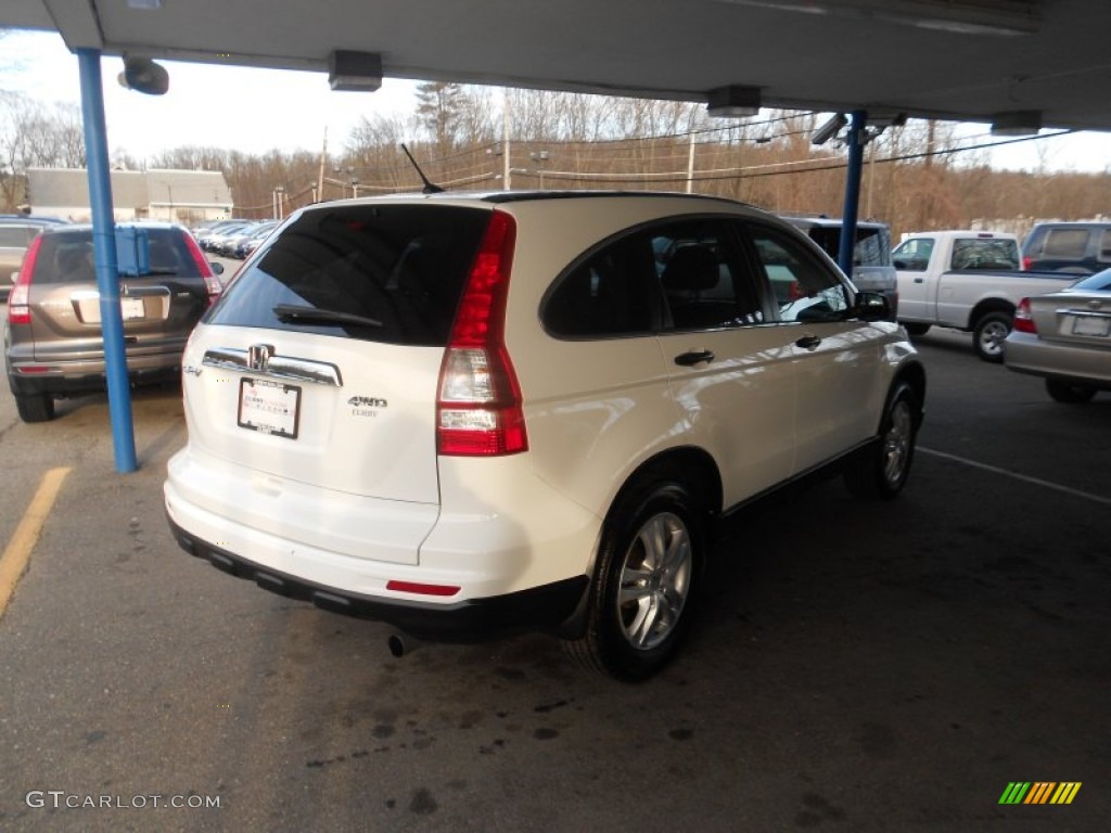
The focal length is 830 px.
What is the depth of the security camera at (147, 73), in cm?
619.9
